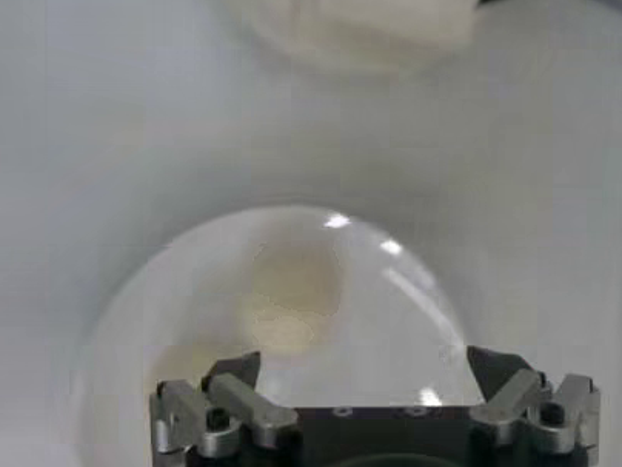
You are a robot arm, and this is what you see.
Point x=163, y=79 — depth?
Looking through the camera, point x=163, y=79 is about 414 mm away.

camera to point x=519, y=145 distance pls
Looking through the camera, point x=519, y=145 is about 458 mm away.

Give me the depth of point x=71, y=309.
In this image, the depth of point x=71, y=309 is roughly 396 mm.

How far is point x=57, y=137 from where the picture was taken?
Looking through the camera, point x=57, y=137 is about 401 mm away.

